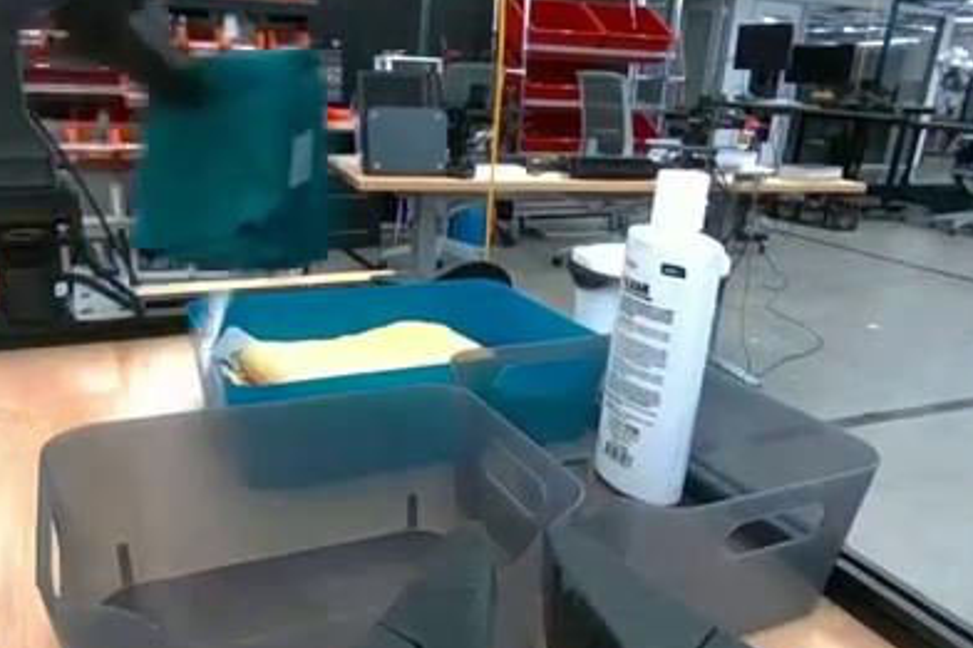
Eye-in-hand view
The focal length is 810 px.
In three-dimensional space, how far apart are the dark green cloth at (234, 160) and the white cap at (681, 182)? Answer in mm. approximately 261 mm
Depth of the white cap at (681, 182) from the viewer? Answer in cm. approximately 41.0 cm
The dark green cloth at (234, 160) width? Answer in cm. approximately 10.9 cm
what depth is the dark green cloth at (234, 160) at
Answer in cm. approximately 48.3 cm
